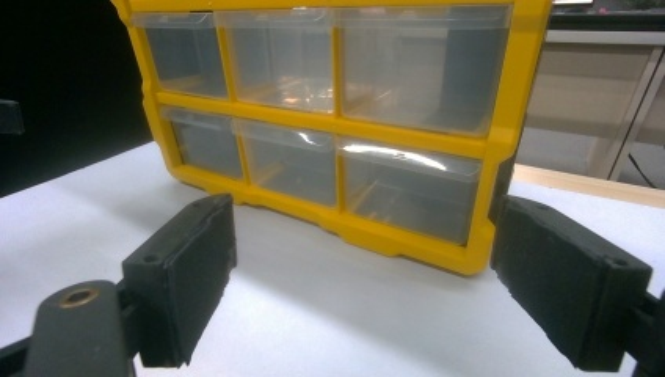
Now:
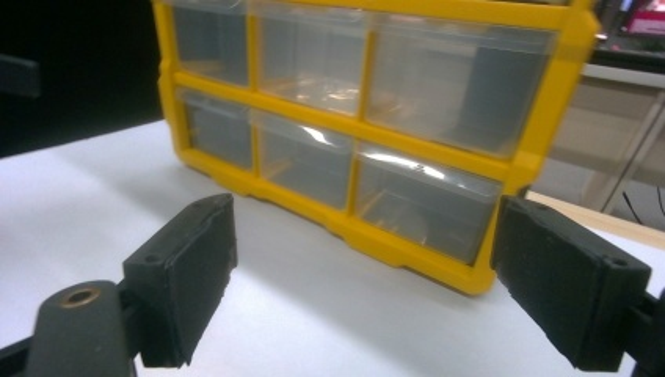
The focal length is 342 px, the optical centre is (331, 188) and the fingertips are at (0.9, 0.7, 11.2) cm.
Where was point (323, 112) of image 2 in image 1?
[302, 113]
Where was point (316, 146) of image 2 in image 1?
[300, 147]
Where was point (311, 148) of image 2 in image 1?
[296, 150]
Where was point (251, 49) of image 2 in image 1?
[225, 60]
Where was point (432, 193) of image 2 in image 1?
[419, 180]
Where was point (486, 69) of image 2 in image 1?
[454, 51]
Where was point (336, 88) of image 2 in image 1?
[317, 88]
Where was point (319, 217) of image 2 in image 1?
[312, 217]
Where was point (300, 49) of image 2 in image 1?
[276, 54]
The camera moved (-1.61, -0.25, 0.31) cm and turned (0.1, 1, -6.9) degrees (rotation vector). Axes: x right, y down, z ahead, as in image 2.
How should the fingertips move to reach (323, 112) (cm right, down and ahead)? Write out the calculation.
Match in image 1: (302, 113)
Lens distortion: small
Without the rotation = (302, 113) rotated by (-0.1, -1, 6.9) degrees = (305, 110)
Disparity in x = 305 - 323 = -18 px
Pixels from centre = 305 - 331 = -26 px
Depth = (focal length × move right - pixels from centre × move ahead) / disparity = (342 × (-1.61) - (-26) × 0.31) / (-18) = (-550.62 - (-8.06)) / (-18) = -542.56 / (-18) = 30.1 cm
Right of the camera = (x - centre x) × depth / focal length = (323 - 331) × 30.1 / 342 = -0.7 cm
Down from the camera = (y - centre y) × depth / focal length = (112 - 188) × 30.1 / 342 = -6.7 cm
Offset = (right, down, depth) - fingertips = (-0.7, -6.7, 30.1) - (0.9, 0.7, 11.2) = (-1.6, -7.4, 18.9) cm
Is that point where the fingertips would close? no
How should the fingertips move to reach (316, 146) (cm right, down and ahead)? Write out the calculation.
Match in image 1: (300, 147)
Lens distortion: small
Without the rotation = (300, 147) rotated by (-0.1, -1, 6.9) degrees = (299, 144)
Disparity in x = 299 - 316 = -17 px
Pixels from centre = 299 - 331 = -32 px
Depth = (focal length × move right - pixels from centre × move ahead) / disparity = (342 × (-1.61) - (-32) × 0.31) / (-17) = (-550.62 - (-9.92)) / (-17) = -540.7 / (-17) = 31.8 cm
Right of the camera = (x - centre x) × depth / focal length = (316 - 331) × 31.8 / 342 = -1.4 cm
Down from the camera = (y - centre y) × depth / focal length = (146 - 188) × 31.8 / 342 = -3.9 cm
Offset = (right, down, depth) - fingertips = (-1.4, -3.9, 31.8) - (0.9, 0.7, 11.2) = (-2.3, -4.6, 20.6) cm
Is that point where the fingertips would close? no
